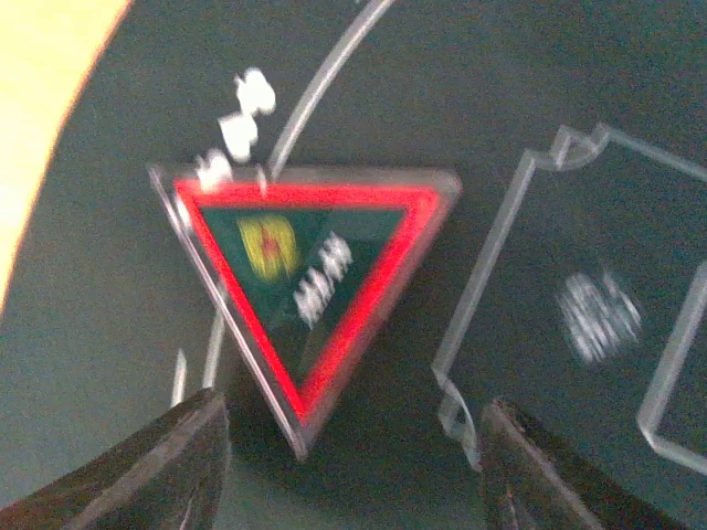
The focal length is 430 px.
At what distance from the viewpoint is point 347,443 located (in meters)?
0.100

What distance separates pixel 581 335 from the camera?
0.102 m

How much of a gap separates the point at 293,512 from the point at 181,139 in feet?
0.302

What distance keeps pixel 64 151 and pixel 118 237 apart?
0.084ft

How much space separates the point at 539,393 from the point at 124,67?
0.418 feet

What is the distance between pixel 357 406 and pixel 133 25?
0.108 m

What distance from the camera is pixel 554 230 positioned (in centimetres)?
10.3

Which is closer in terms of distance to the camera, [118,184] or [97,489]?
[97,489]

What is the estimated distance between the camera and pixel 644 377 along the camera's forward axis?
0.101 metres

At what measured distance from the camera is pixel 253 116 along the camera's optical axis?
0.104 m

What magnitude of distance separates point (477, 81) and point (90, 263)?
10.3 cm

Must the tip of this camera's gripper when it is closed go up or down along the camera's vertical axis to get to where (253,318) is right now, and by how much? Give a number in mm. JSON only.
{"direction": "up", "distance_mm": 21}

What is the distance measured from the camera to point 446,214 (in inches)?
4.04

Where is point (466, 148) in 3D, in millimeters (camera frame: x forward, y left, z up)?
(104, -27, 28)

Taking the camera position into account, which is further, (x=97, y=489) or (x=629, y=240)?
(x=629, y=240)

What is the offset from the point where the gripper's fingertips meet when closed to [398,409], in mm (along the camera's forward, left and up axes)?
(5, -9, 0)

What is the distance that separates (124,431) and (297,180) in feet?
0.235

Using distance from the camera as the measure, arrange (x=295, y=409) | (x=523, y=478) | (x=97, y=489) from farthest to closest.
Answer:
(x=295, y=409) > (x=523, y=478) > (x=97, y=489)

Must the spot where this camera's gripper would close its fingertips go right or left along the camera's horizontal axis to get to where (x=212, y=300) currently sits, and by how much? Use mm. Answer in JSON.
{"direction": "left", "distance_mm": 34}

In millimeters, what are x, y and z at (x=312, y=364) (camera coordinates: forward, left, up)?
(100, 10, -23)

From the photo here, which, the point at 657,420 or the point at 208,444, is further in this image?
the point at 657,420

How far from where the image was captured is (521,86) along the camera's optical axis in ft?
0.345

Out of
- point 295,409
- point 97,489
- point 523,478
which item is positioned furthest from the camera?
point 295,409

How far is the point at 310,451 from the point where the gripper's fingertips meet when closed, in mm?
15

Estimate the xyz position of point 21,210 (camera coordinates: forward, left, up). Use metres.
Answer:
(0.105, 0.081, 0.013)

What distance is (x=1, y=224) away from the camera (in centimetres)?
10.5

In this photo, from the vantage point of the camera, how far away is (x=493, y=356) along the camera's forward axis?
3.99 inches
